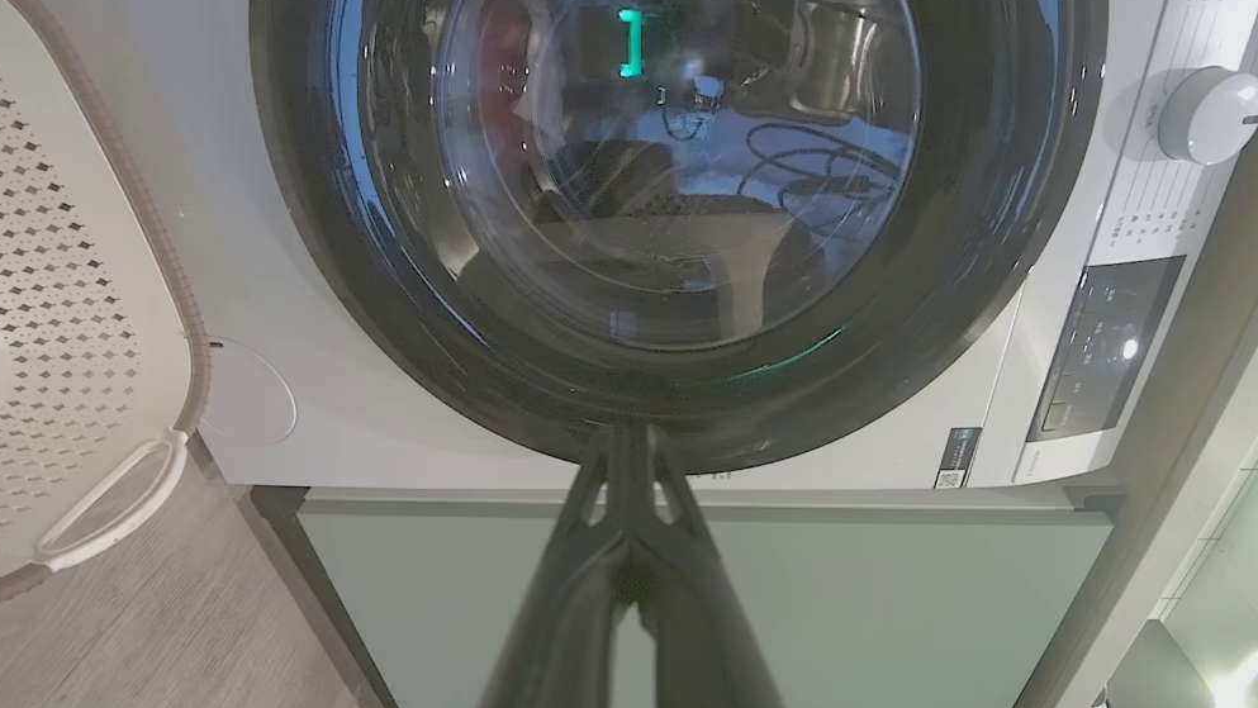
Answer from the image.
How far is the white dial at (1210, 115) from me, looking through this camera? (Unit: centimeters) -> Depth: 35.8cm.
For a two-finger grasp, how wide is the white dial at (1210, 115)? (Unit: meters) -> Approximately 0.058m.
